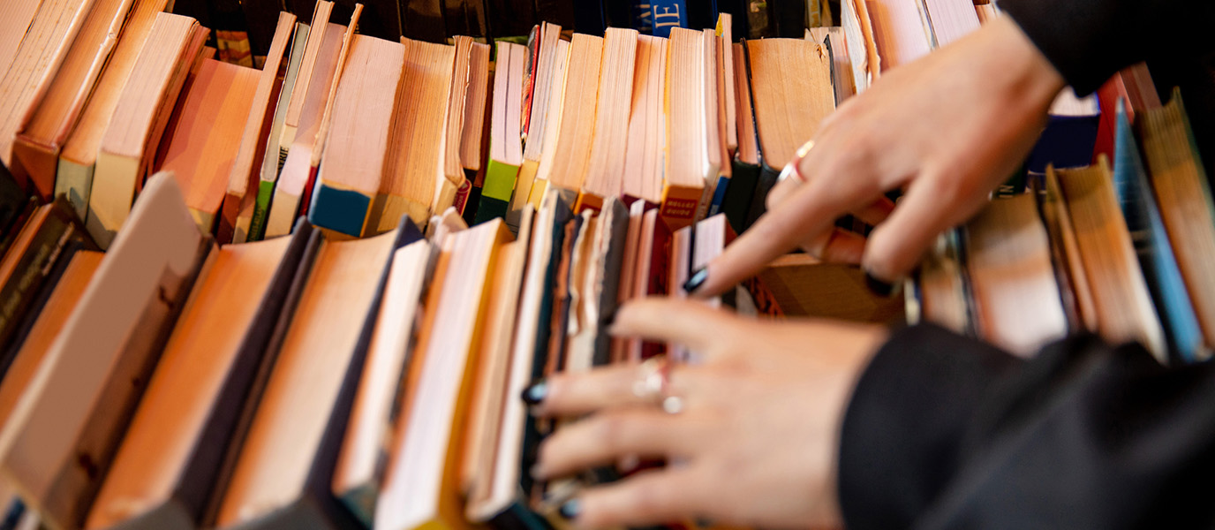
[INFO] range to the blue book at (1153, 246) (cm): 42.4
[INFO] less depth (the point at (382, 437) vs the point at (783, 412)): point at (783, 412)
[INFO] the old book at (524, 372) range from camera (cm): 43.1
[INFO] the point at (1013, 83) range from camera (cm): 44.1
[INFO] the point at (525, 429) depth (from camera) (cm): 40.4
